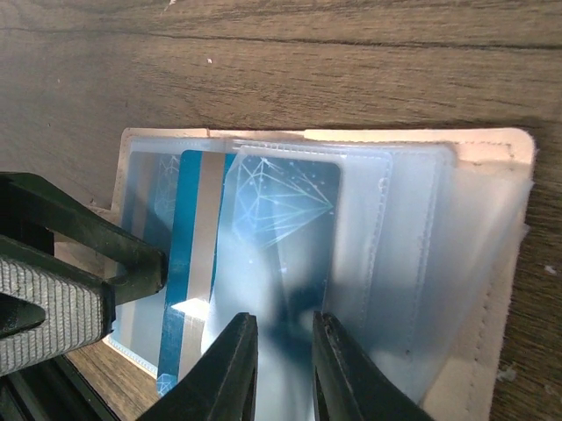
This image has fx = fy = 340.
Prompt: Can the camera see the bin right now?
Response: no

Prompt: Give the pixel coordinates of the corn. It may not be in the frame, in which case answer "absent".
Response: absent

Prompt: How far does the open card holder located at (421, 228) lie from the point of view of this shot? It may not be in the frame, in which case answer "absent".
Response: Roughly 8.4 cm.

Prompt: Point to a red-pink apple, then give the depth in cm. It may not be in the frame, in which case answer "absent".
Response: absent

